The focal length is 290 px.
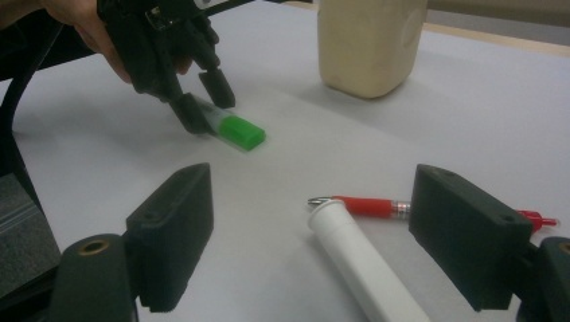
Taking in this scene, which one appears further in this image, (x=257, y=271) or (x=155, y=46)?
(x=155, y=46)

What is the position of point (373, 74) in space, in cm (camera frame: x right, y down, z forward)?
(8.5, -8.3, 28.1)

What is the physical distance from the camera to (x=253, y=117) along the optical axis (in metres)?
0.298

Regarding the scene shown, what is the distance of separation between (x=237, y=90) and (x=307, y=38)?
0.576 ft

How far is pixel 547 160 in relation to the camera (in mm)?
221

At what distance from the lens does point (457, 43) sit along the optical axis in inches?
15.44

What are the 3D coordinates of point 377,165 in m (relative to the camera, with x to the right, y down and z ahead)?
(0.073, 0.004, 0.232)

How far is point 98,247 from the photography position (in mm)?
60

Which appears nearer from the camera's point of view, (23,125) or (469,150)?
(469,150)

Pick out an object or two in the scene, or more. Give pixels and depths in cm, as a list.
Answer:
- white marker (360, 264): 15.2 cm
- red pen (377, 205): 19.1 cm

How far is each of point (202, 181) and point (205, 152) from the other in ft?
0.605

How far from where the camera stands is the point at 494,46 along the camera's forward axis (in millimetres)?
380

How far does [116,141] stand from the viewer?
28.6cm

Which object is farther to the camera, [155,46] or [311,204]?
[155,46]

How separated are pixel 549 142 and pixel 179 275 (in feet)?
0.964

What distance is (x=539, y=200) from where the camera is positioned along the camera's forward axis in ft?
0.636

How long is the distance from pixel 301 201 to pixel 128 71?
166 mm

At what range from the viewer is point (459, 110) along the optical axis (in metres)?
0.279
